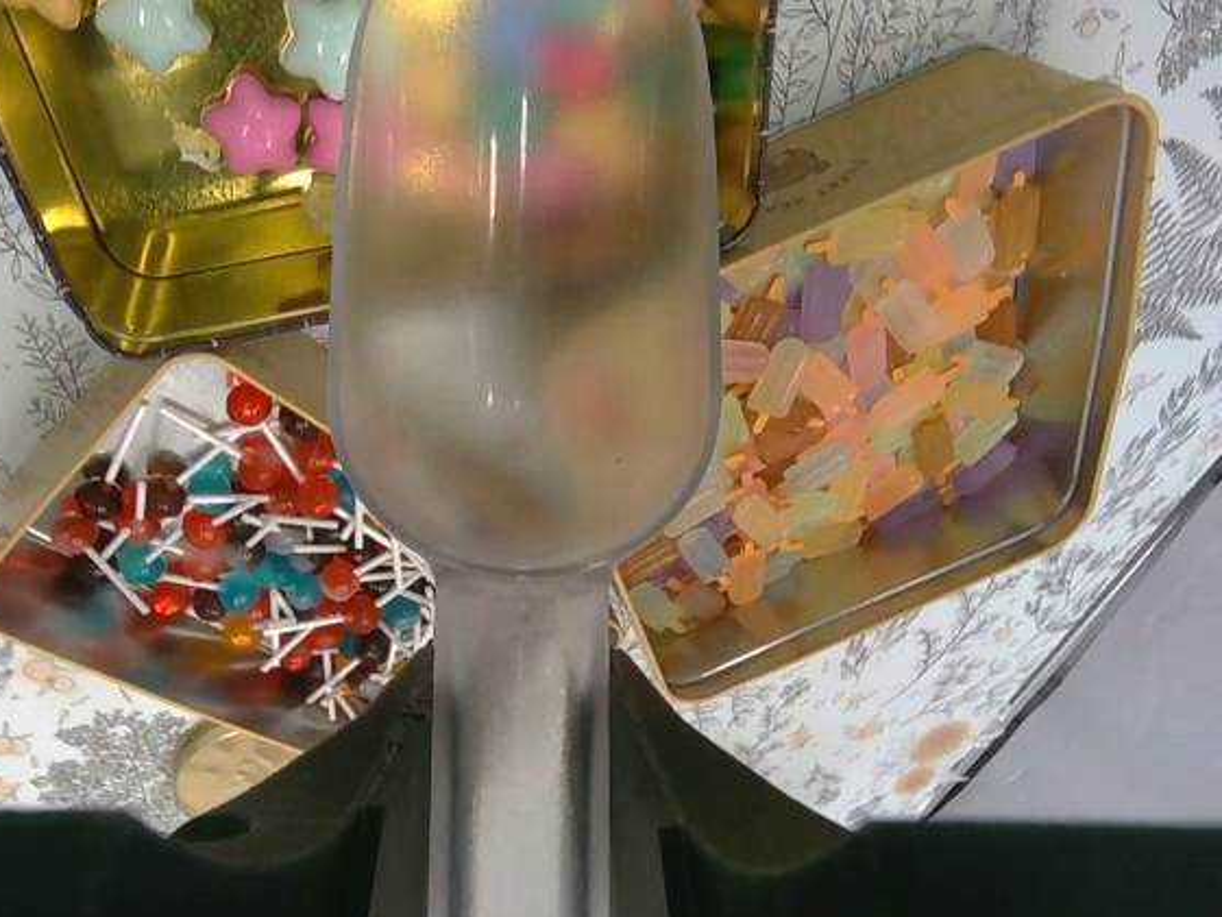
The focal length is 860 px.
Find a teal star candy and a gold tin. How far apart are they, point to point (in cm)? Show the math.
Teal star candy: at (140, 33), depth ≈ 19.2 cm
Gold tin: at (983, 103), depth ≈ 23.3 cm
Difference in the image plane ≈ 21.4 cm
Depth difference = 23.3 - 19.2 = 4.1 cm
Straight-line distance = sqrt(difference in the image plane^2 + depth difference^2) = sqrt(21.4^2 + 4.1^2) = 21.8 cm
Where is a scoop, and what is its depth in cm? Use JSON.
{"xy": [528, 262], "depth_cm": 10.4}
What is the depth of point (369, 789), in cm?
7.7
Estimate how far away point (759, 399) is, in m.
0.308
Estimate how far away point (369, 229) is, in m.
0.108
